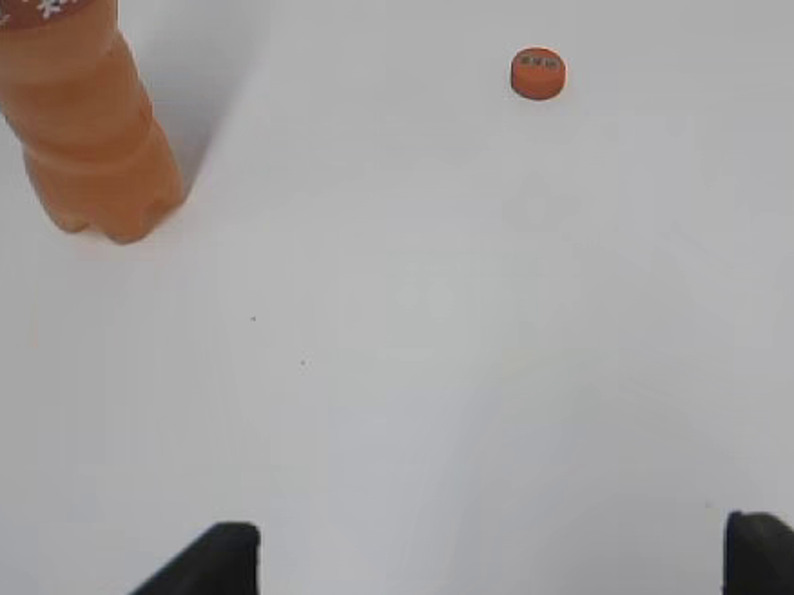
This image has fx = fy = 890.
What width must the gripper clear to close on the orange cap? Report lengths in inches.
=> 1.1 inches.
